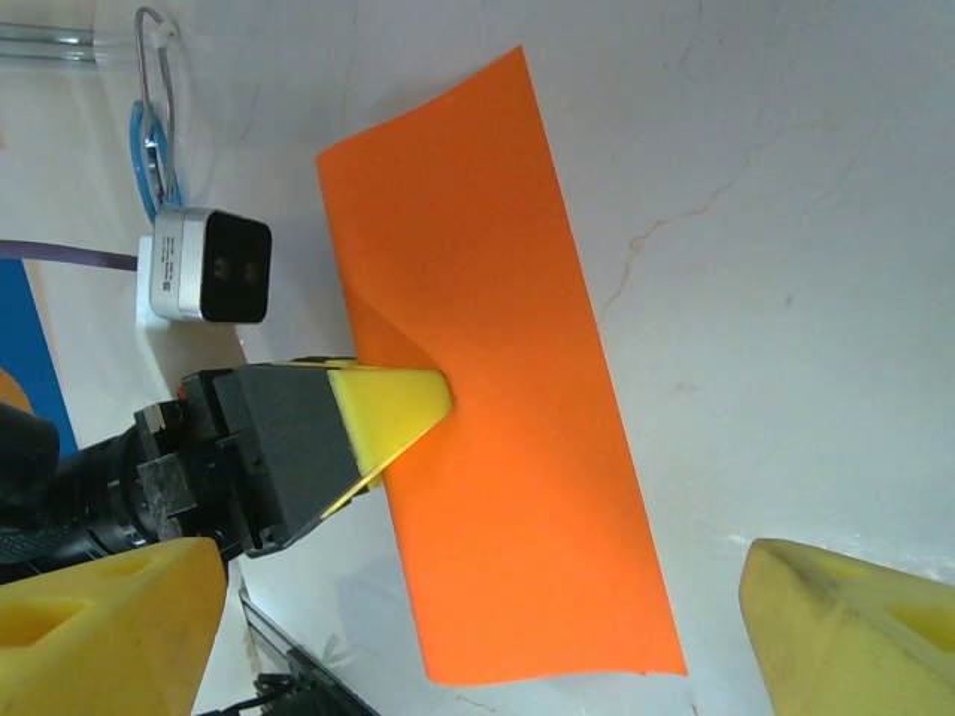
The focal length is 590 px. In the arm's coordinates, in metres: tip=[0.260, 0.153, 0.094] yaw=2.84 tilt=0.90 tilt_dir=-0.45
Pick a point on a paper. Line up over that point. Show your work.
Paper: pixel (508, 448)
Going straight down, the gripper lands at: (749, 423)
Gap right in the picture ≈ -0.082 m
Gap up in the picture ≈ -0.040 m
Picture right, in the arm's axes = (cos(yaw), sin(yaw)) = (cos(2.84), sin(2.84)) = (-0.955, 0.297)
Picture up, in the arm's axes = (-sin(yaw), cos(yaw)) = (-0.297, -0.955)
Move = gap right × picture right + gap up × picture up = -0.082 × (-0.955, 0.297) + (-0.040) × (-0.297, -0.955) = (0.090, 0.014) m
Goal = tip + move = (0.260, 0.153) + (0.090, 0.014) = (0.350, 0.167) m
Length of the move = √(0.090² + 0.014²) = 0.091 m
Lined up already (within 0.02 m)? 0.091 ≥ 0.02, so no
